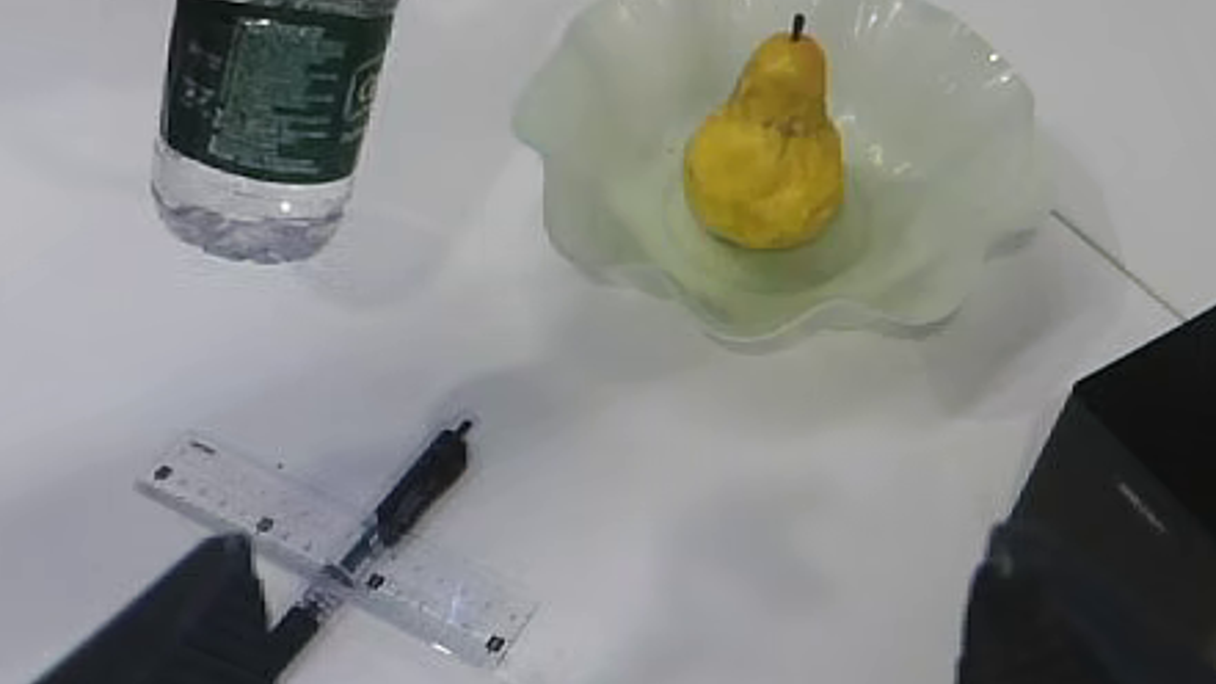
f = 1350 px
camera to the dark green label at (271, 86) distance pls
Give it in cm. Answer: Approximately 37.1cm
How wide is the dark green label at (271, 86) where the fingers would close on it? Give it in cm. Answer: Approximately 5.6cm
